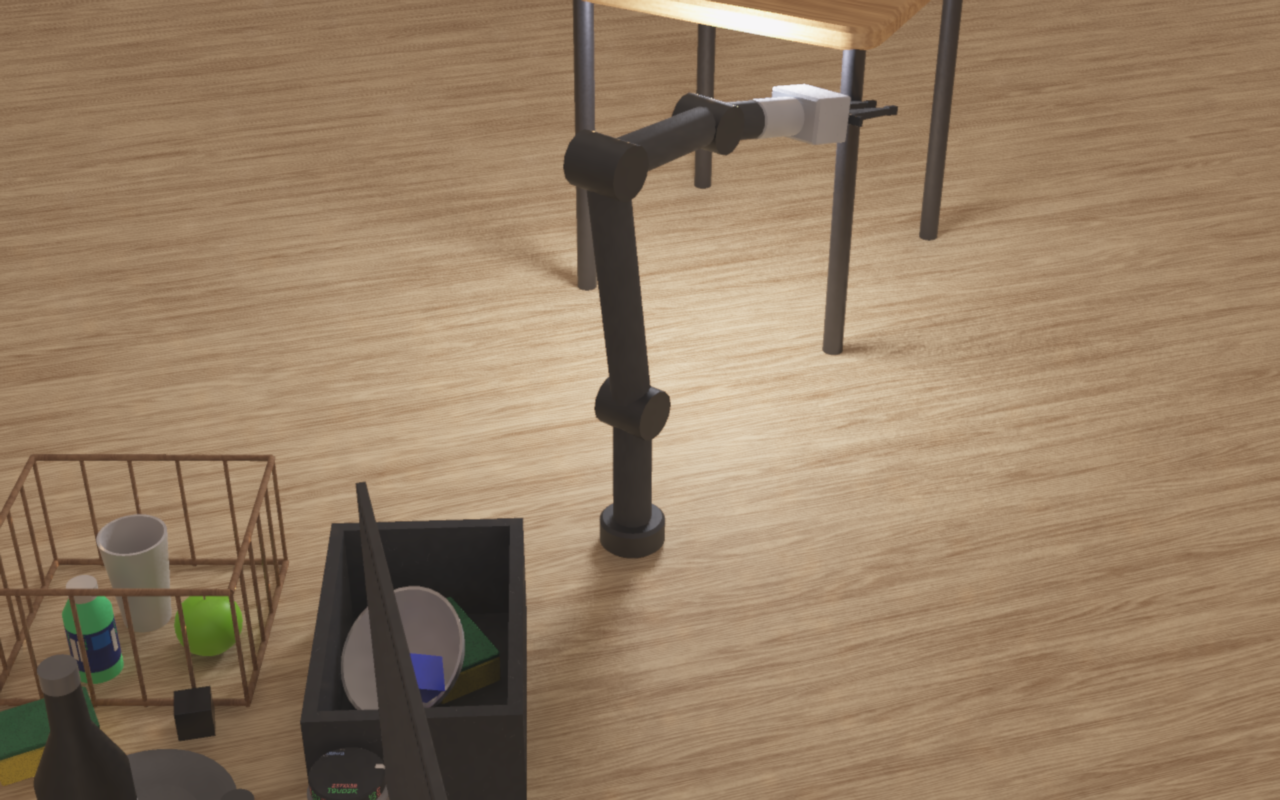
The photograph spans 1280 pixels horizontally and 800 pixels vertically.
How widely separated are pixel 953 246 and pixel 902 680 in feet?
3.239

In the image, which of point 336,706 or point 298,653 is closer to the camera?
point 336,706

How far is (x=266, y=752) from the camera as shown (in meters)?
1.695

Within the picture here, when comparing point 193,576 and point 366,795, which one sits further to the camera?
point 193,576

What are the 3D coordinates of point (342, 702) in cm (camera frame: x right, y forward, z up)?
(-30.1, 175.2, -30.6)

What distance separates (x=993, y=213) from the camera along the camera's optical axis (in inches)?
106.17

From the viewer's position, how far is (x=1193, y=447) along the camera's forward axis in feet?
7.058

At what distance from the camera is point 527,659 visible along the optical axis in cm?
181.2

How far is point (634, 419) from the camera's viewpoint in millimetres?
1854

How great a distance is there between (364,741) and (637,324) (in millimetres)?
512

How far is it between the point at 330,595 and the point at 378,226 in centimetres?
105.0

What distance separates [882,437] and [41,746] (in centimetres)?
105.3

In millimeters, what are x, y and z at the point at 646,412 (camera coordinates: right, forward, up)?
(7, 1854, -13)

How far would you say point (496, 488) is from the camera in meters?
2.071

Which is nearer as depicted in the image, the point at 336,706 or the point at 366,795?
the point at 366,795

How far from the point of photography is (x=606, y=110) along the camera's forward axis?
119.29 inches

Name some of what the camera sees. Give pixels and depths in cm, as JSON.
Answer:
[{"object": "bottle", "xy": [93, 632], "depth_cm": 174.4}, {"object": "cube", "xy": [194, 713], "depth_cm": 169.2}]

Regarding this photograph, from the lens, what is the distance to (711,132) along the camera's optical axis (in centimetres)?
189.9
